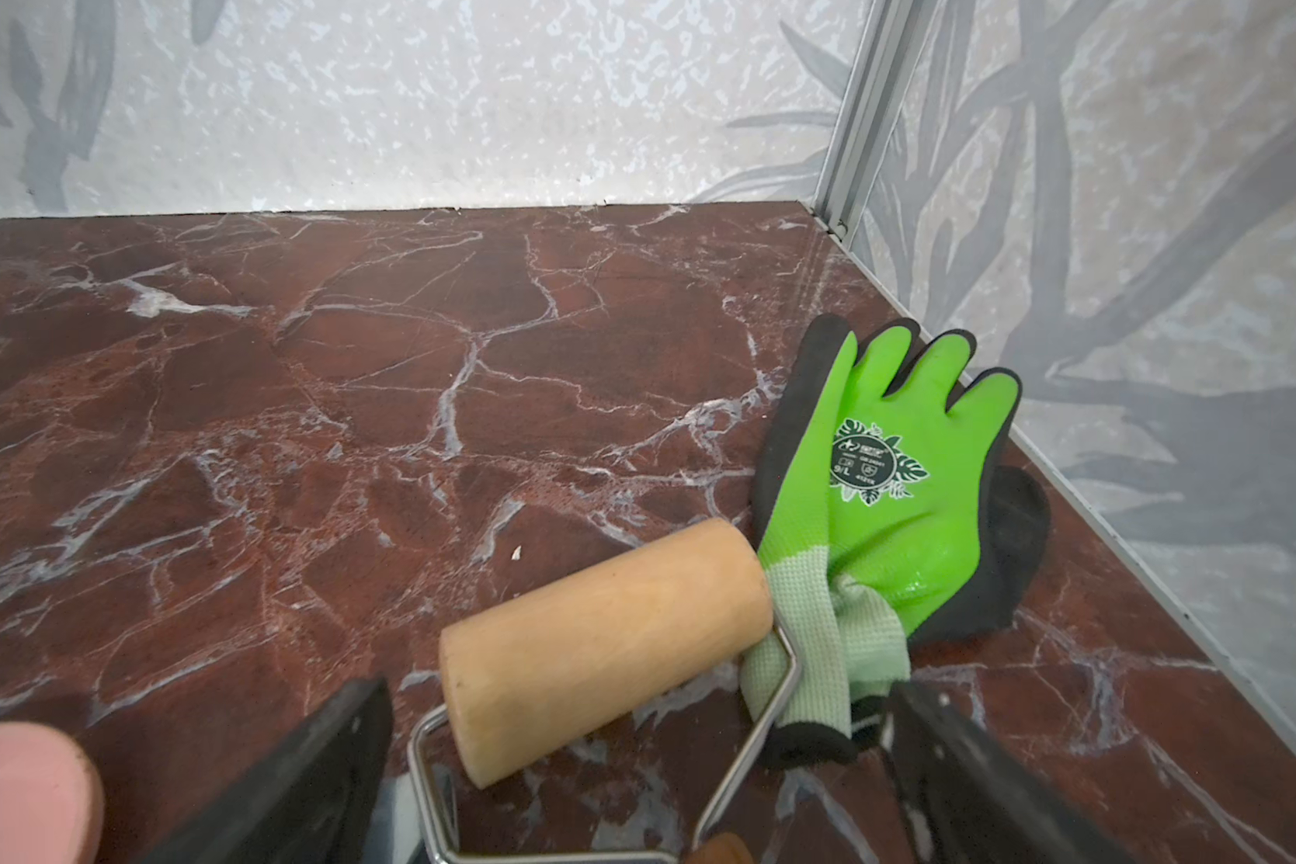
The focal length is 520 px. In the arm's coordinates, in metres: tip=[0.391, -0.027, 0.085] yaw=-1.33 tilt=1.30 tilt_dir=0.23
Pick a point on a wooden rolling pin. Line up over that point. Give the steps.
Wooden rolling pin: at (554, 661)
Where the gripper would land: (620, 817)
Offset right in the image ≈ -0.020 m
Offset up in the image ≈ 0.024 m
Image right, in the arm's axes = (cos(yaw), sin(yaw)) = (cos(-1.33), sin(-1.33)) = (0.238, -0.971)
Image up, in the arm's axes = (-sin(yaw), cos(yaw)) = (0.971, 0.238)
Move = offset right × image right + offset up × image up = -0.020 × (0.238, -0.971) + 0.024 × (0.971, 0.238) = (0.019, 0.025) m
Target = tip + move = (0.391, -0.027) + (0.019, 0.025) = (0.410, -0.002) m
Length of the move = √(0.019² + 0.025²) = 0.031 m
Lined up already (within 0.02 m)? 0.031 ≥ 0.02, so no
